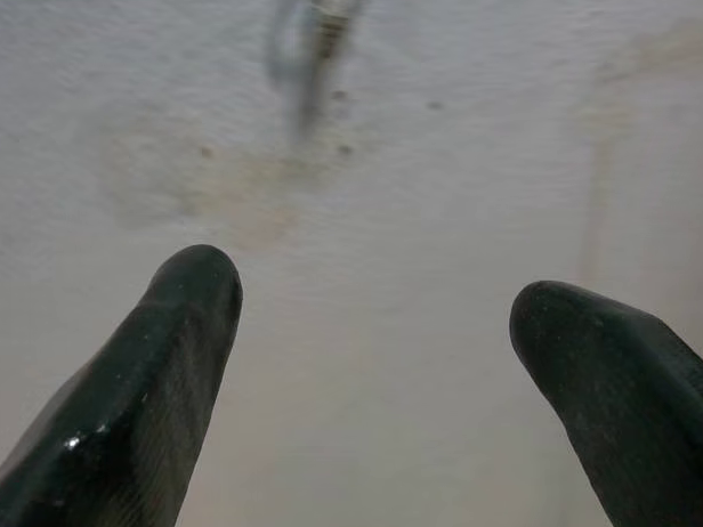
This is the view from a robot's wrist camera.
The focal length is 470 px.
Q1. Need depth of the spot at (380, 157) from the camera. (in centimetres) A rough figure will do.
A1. Somewhere near 25 centimetres.

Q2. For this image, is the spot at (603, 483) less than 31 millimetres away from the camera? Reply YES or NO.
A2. NO

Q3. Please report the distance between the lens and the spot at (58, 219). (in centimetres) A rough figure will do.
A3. Close to 21 centimetres.

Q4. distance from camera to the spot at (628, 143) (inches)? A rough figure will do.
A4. It's 12 inches away.

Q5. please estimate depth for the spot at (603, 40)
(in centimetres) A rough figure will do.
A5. I'd estimate 27 centimetres.

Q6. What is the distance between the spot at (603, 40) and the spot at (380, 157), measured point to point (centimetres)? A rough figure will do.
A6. That's roughly 15 centimetres.

